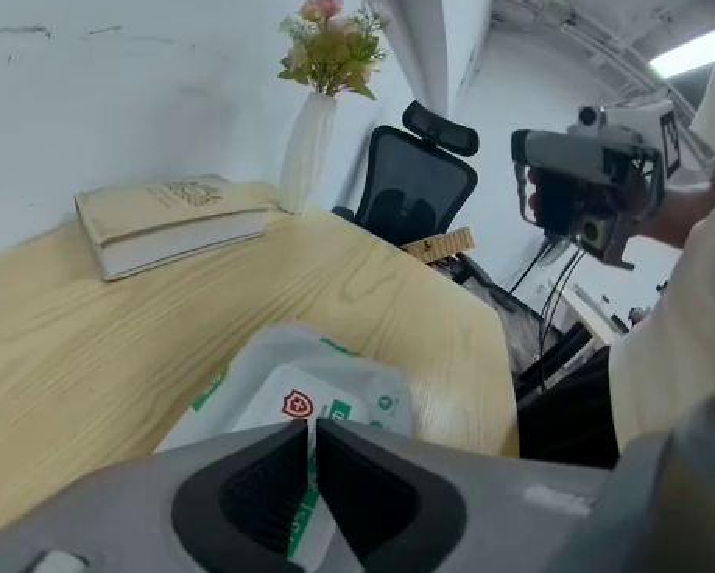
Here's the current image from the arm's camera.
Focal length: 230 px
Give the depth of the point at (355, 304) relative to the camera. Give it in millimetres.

283 mm

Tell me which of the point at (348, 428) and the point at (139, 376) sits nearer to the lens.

The point at (348, 428)

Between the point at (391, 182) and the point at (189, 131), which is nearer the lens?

The point at (189, 131)

